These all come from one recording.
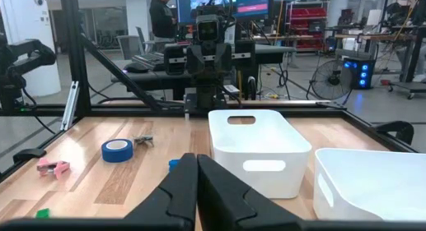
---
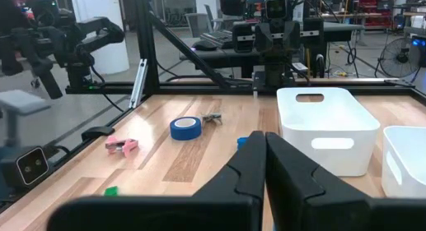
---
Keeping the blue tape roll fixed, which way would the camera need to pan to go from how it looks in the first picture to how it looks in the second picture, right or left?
left
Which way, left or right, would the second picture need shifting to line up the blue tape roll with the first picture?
left
